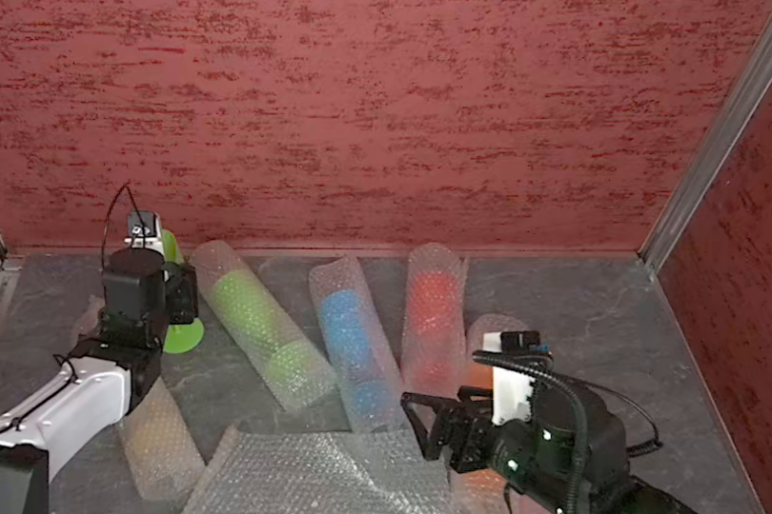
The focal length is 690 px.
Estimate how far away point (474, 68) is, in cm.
97.3
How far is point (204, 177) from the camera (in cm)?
113.4
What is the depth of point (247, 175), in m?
1.123
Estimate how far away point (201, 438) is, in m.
0.994
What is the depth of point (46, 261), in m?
1.228
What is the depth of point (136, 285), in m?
0.701
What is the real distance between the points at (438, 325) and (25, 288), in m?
0.703
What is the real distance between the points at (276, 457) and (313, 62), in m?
0.556
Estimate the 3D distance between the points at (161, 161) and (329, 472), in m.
0.555
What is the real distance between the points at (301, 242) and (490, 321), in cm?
38.8
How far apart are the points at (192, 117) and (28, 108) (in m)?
0.246
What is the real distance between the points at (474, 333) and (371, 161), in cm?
31.6
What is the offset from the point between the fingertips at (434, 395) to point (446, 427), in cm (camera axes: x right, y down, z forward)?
-0.8, 2.1, -9.6
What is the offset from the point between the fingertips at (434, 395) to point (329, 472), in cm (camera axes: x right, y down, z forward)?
-10.7, 12.8, 19.0
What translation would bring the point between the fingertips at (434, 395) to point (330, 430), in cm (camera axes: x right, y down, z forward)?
-10.4, 7.6, 22.5
